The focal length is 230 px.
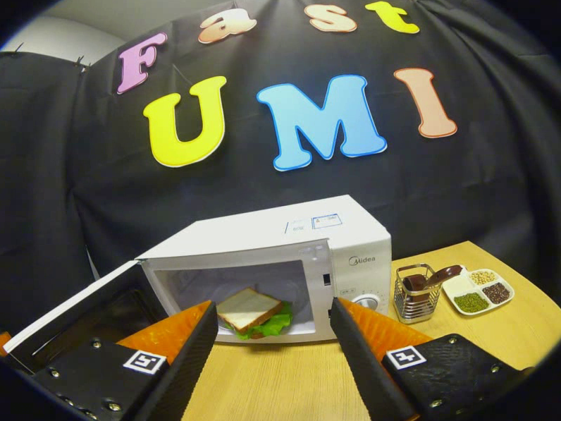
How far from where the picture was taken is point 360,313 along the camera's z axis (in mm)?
117

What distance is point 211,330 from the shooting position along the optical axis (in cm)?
11.9

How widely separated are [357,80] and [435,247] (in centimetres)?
66.9

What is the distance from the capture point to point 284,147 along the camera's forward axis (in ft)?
2.11

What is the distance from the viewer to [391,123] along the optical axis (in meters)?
0.59

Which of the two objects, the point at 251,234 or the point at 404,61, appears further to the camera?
the point at 404,61

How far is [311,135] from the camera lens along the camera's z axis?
62.8 cm

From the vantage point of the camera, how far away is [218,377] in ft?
0.93

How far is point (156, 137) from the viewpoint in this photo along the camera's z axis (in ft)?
2.17

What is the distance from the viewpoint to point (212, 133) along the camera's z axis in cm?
64.5

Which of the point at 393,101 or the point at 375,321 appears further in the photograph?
the point at 393,101

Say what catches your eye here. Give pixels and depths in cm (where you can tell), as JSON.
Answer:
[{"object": "wooden table", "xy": [270, 395]}, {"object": "dark utensil", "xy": [416, 290], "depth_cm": 32.9}, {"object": "white microwave oven", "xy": [306, 233], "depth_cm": 33.4}]

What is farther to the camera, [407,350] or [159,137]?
[159,137]

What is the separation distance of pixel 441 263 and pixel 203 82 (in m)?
1.00

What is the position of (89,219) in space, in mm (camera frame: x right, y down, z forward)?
(-877, 49, 762)

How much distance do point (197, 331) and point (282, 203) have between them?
58.1cm

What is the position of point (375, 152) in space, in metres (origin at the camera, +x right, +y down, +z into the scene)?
(0.285, -0.195, 0.615)

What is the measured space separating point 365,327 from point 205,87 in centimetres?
80.6
